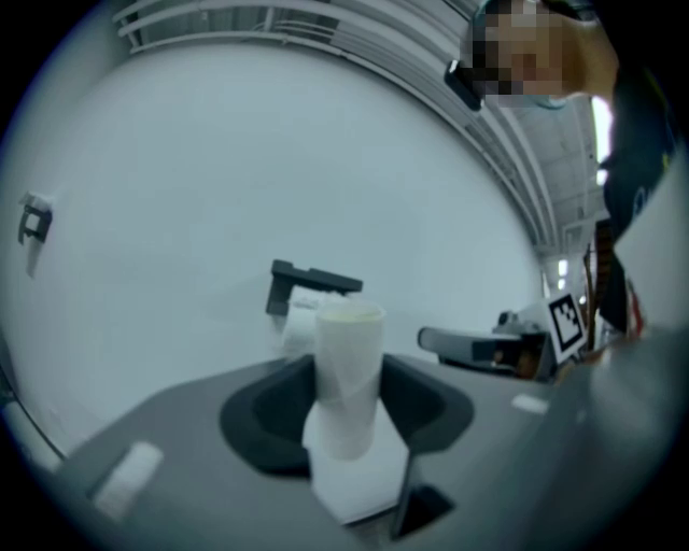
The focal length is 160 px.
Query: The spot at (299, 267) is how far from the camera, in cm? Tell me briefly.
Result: Somewhere near 35.2 centimetres.
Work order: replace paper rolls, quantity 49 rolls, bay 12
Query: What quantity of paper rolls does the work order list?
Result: 49 rolls
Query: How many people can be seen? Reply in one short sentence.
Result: There is one person in view.
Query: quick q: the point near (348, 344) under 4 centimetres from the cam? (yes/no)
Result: No.
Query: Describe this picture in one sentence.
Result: A fisheye view shows a dark gripper holding a white cylinder in front of a large pale wall, with a person at the upper right.
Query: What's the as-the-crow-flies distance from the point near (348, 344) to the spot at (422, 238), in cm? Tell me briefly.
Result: Around 54.5 centimetres.
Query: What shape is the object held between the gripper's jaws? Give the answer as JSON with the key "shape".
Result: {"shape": "cylinder"}
